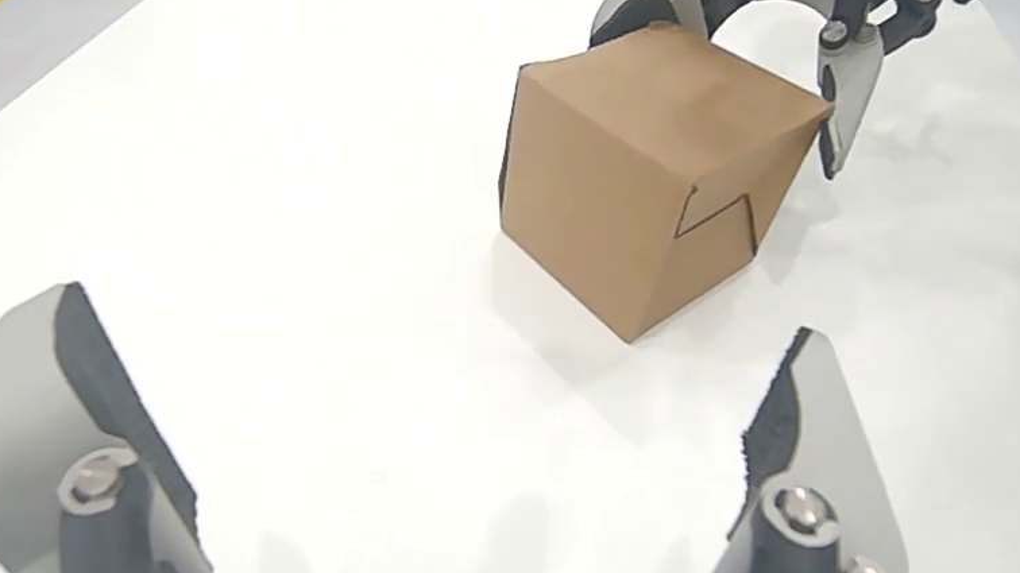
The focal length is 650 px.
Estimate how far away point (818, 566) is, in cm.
8.0
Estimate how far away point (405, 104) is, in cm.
36.2
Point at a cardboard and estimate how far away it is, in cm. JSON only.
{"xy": [652, 153], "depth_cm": 20.8}
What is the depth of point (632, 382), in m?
0.243
